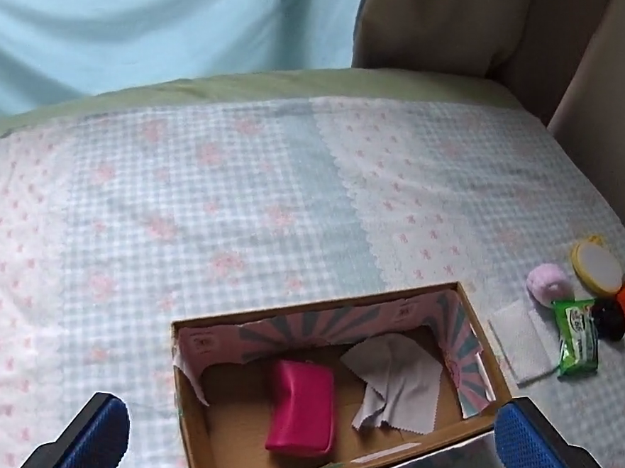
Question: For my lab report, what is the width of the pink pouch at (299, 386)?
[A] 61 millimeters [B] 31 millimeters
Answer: [A]

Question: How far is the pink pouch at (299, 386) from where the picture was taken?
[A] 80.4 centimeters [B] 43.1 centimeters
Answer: [B]

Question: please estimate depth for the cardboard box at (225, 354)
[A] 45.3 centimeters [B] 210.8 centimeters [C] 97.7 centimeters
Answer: [A]

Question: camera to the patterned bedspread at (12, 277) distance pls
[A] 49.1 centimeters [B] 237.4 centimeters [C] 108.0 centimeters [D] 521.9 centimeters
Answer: [A]

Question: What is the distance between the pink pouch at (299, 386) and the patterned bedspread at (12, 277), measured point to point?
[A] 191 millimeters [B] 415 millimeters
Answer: [B]

